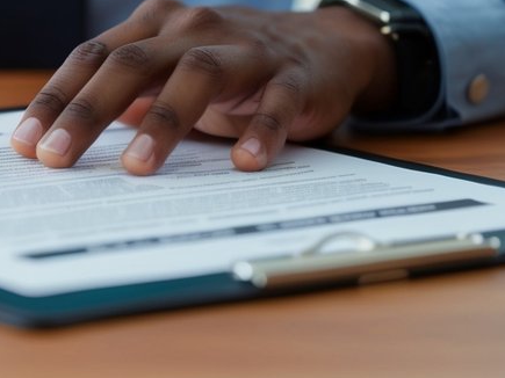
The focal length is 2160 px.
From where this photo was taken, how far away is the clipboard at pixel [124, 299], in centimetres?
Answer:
63.8 centimetres
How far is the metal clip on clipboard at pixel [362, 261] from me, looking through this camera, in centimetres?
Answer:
66.9 centimetres
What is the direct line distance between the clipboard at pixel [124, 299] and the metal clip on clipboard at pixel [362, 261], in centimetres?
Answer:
8.2 centimetres
